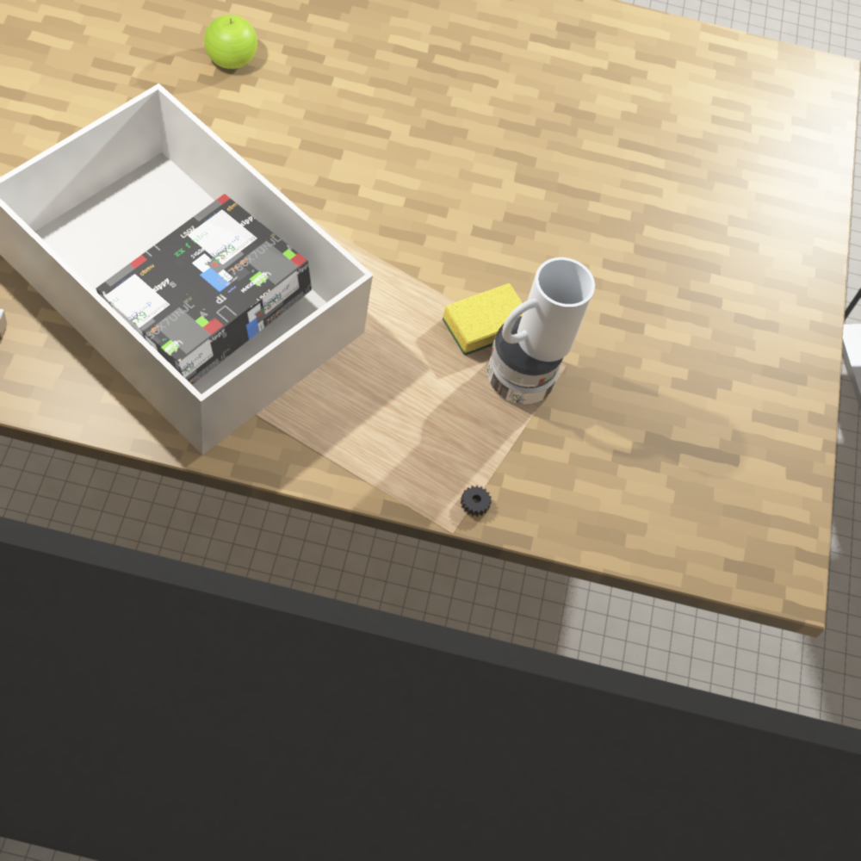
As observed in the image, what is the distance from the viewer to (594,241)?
1.81 meters

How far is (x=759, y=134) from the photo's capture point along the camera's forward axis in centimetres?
194.9

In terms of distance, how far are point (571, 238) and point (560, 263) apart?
26.0 cm

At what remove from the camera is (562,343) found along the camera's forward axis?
1.59 m

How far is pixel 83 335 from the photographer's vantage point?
1.63 meters

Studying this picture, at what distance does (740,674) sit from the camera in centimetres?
224.1

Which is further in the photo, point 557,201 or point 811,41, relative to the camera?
point 811,41

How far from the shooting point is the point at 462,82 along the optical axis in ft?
6.32

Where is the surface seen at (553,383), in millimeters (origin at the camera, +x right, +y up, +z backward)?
(148, 57, -1655)

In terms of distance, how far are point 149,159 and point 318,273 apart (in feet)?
0.97

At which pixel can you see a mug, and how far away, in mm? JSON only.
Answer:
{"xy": [548, 318], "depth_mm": 1550}

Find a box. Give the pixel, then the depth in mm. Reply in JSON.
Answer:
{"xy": [208, 287], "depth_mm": 1590}

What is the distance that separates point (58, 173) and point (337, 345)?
39.6cm

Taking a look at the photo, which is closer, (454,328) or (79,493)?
(454,328)

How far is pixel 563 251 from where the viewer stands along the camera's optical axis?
5.899 ft

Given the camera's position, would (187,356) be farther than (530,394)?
No

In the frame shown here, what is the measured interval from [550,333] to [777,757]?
62.7cm

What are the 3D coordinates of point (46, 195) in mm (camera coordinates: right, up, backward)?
(-468, 286, -1669)

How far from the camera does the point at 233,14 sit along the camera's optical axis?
6.348 feet
